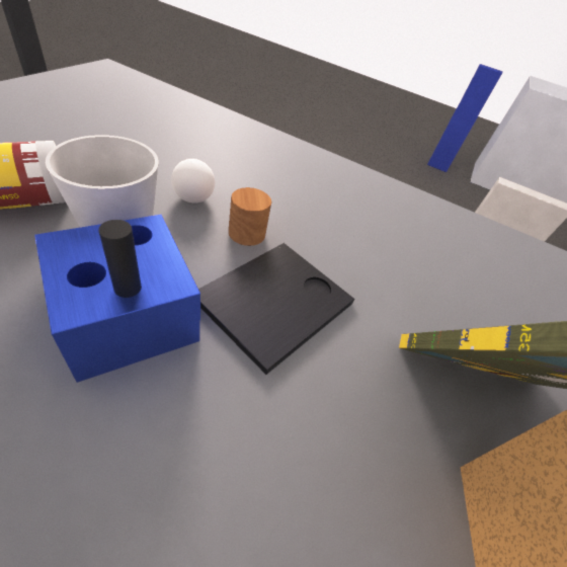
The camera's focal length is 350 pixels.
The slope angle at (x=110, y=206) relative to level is 81 degrees.
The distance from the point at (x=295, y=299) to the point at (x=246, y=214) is 10cm.
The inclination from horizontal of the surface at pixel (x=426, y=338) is 90 degrees.
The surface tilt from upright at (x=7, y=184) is 16 degrees.
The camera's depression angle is 46 degrees.
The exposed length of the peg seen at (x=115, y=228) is 5cm.
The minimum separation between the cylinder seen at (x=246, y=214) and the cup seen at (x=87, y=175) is 7cm.
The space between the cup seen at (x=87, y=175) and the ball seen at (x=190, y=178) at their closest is 4cm.
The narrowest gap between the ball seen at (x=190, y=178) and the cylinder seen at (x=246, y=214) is 4cm.
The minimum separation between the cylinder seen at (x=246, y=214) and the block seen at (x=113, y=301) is 8cm.
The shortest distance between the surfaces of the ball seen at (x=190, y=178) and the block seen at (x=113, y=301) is 9cm.
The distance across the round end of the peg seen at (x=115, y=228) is 2cm.
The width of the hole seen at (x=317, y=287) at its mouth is 3cm.
